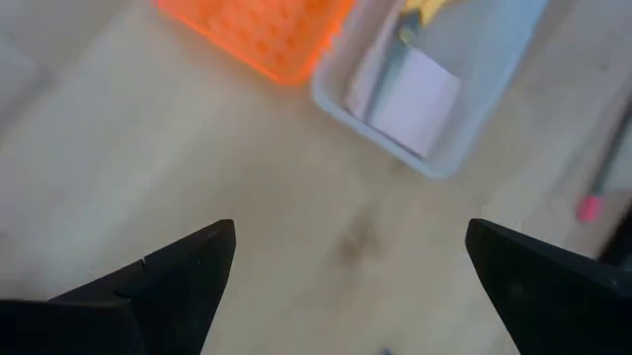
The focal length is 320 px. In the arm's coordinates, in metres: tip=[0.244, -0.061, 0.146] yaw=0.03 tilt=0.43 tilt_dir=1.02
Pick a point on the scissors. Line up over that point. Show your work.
Scissors: pixel (422, 16)
Where the gripper would land: (286, 205)
Gap right in the picture ≈ 0.114 m
Gap up in the picture ≈ 0.160 m
Picture right, in the arm's axes = (cos(yaw), sin(yaw)) = (cos(0.03), sin(0.03)) = (1.000, 0.030)
Picture up, in the arm's axes = (-sin(yaw), cos(yaw)) = (-0.030, 1.000)
Move = gap right · picture right + gap up · picture up = 0.114 · (1.000, 0.030) + 0.160 · (-0.030, 1.000) = (0.109, 0.163) m
New position = tip + move = (0.244, -0.061) + (0.109, 0.163) = (0.353, 0.102) m
Length of the move = √(0.109² + 0.163²) = 0.196 m
Already lined up (within 0.02 m)? 0.196 ≥ 0.02, so no
